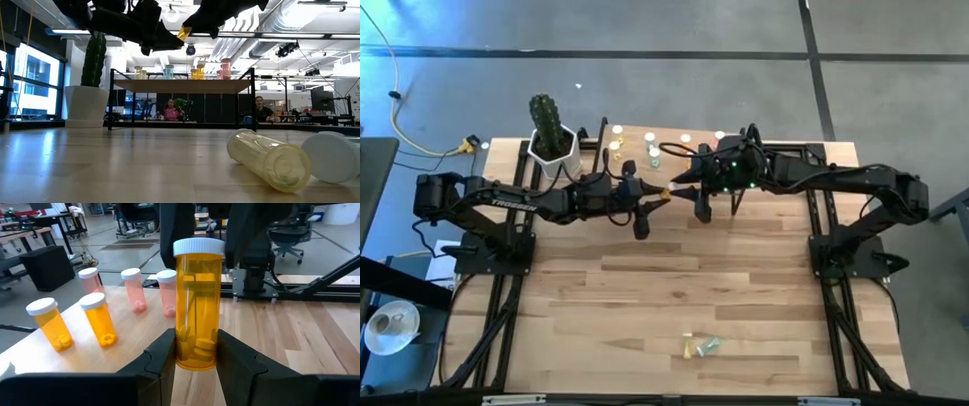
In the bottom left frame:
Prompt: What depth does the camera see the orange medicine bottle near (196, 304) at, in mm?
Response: 89 mm.

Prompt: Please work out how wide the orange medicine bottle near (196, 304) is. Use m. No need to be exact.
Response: 0.02 m.

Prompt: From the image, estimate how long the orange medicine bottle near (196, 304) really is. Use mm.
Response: 64 mm.

